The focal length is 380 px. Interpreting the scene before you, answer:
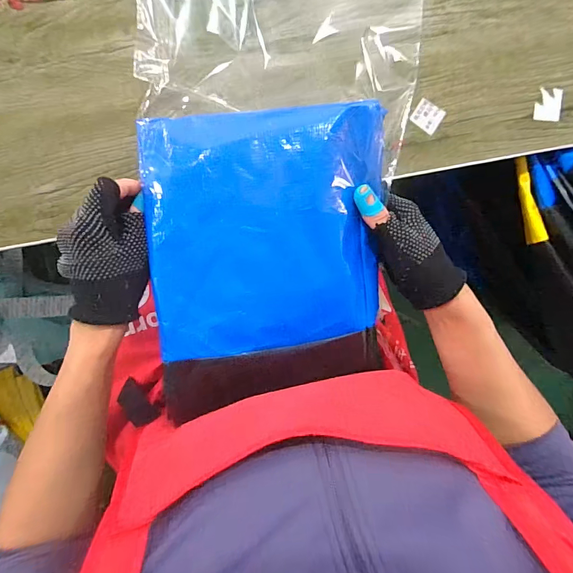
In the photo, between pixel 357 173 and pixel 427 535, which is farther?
pixel 357 173

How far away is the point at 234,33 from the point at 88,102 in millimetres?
153

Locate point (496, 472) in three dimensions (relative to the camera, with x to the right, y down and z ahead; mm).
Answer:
(118, 104, 233)

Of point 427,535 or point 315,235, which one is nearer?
point 427,535

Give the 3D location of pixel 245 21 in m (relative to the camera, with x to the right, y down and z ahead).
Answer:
(-0.038, -0.249, 0.331)

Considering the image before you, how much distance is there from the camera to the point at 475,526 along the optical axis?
208 mm

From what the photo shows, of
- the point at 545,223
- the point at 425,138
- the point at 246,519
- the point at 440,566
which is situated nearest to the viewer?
the point at 440,566

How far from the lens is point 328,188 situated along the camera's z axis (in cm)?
30.9

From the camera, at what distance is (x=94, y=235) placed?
0.284m

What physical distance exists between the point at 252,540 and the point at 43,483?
0.204m

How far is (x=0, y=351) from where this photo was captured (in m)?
0.717

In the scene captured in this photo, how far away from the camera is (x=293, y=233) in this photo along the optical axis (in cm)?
30.8

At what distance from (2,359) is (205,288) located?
661mm

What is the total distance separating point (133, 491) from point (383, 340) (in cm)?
31.4

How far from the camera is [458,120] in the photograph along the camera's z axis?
1.279 feet

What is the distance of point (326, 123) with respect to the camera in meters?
0.301

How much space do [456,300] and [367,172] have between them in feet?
0.437

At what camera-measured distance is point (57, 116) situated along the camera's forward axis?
0.329 m

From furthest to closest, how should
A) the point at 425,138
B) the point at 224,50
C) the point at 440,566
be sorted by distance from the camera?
the point at 425,138
the point at 224,50
the point at 440,566

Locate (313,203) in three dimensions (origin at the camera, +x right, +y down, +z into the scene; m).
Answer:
(0.021, -0.069, 0.308)

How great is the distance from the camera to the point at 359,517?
0.213m

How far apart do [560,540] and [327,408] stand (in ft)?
0.441

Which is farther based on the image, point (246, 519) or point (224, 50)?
point (224, 50)
